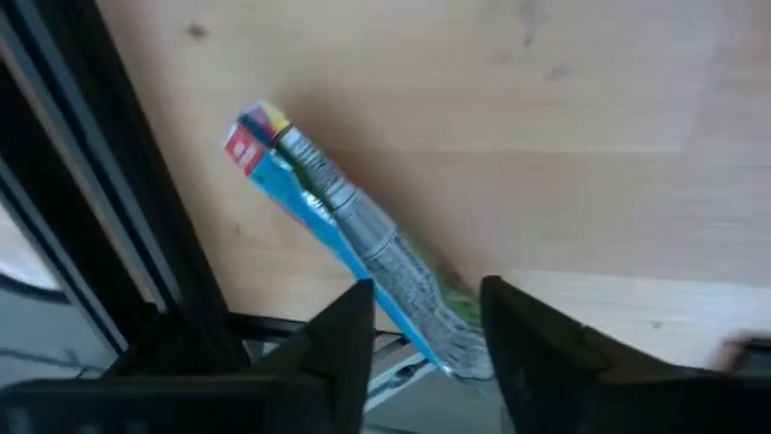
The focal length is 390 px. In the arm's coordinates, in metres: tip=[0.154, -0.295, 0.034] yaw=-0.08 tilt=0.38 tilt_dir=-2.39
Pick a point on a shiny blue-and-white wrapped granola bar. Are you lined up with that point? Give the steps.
Shiny blue-and-white wrapped granola bar: at (349, 229)
Where the gripper would land: (446, 208)
Gap right in the image ~ -0.030 m
Gap up in the image ~ 0.000 m
Image right, in the arm's axes = (cos(yaw), sin(yaw)) = (cos(-0.08), sin(-0.08)) = (0.997, -0.080)
Image up, in the arm's axes = (-sin(yaw), cos(yaw)) = (0.080, 0.997)
Move = gap right * image right + gap up * image up = -0.030 * (0.997, -0.080) + 0.000 * (0.080, 0.997) = (-0.030, 0.002) m
New position = tip + move = (0.154, -0.295) + (-0.030, 0.002) = (0.124, -0.293) m
Length of the move = sqrt((-0.030)**2 + 0.002**2) = 0.030 m
Lined up (within 0.02 m)? 0.030 >= 0.02, so no
